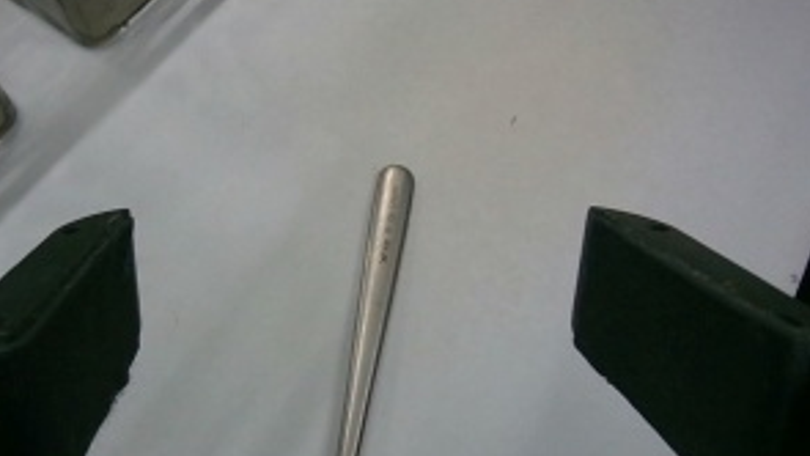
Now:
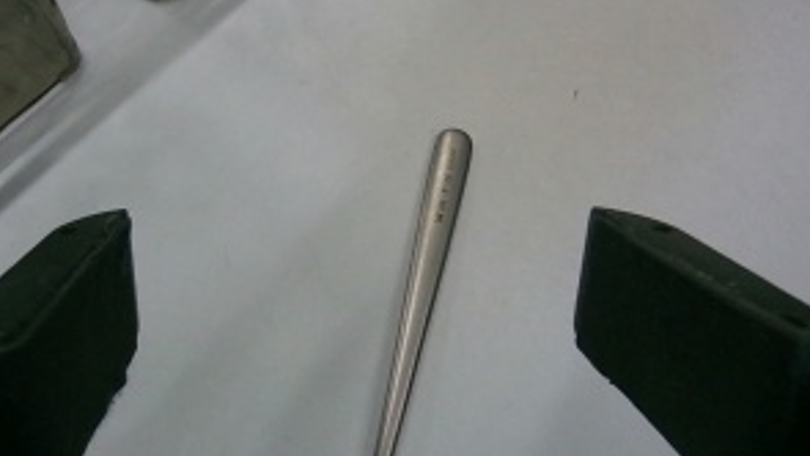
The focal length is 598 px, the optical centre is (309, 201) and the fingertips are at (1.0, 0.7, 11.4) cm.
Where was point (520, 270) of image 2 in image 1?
[465, 305]
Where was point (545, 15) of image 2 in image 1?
[480, 42]
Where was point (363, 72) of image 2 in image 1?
[304, 111]
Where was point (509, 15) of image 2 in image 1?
[445, 43]
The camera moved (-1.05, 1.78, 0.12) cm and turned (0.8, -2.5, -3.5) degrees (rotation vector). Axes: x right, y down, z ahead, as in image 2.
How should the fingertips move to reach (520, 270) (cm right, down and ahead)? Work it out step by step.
Match in image 1: (465, 305)
Lens distortion: small
Without the rotation = (465, 305) rotated by (-0.8, 2.5, 3.5) degrees = (487, 325)
Parallax in y = 325 - 270 = 55 px
Pixels from centre = 325 - 201 = 124 px
Depth = (focal length × move down - pixels from centre × move ahead) / parallax = (598 × 1.78 - 124 × 0.12) / 55 = (1064.44 - 14.88) / 55 = 1049.56 / 55 = 19.1 cm
Right of the camera = (x - centre x) × depth / focal length = (520 - 309) × 19.1 / 598 = 6.7 cm
Down from the camera = (y - centre y) × depth / focal length = (270 - 201) × 19.1 / 598 = 2.2 cm
From the fingertips = (right, down, depth) - fingertips = (6.7, 2.2, 19.1) - (1.0, 0.7, 11.4) = (5.7, 1.5, 7.7) cm
Between the fingers? no
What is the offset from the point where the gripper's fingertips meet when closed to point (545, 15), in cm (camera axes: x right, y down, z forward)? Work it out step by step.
Match in image 1: (480, 42)
Lens distortion: small
Without the rotation = (480, 42) rotated by (-0.8, 2.5, 3.5) degrees = (517, 60)
Parallax in y = 60 - 15 = 45 px
Pixels from centre = 60 - 201 = -141 px
Depth = (focal length × move down - pixels from centre × move ahead) / parallax = (598 × 1.78 - (-141) × 0.12) / 45 = (1064.44 - (-16.92)) / 45 = 1081.36 / 45 = 24.0 cm
Right of the camera = (x - centre x) × depth / focal length = (545 - 309) × 24.0 / 598 = 9.5 cm
Down from the camera = (y - centre y) × depth / focal length = (15 - 201) × 24.0 / 598 = -7.5 cm
From the fingertips = (right, down, depth) - fingertips = (9.5, -7.5, 24.0) - (1.0, 0.7, 11.4) = (8.5, -8.2, 12.6) cm
Between the fingers? no
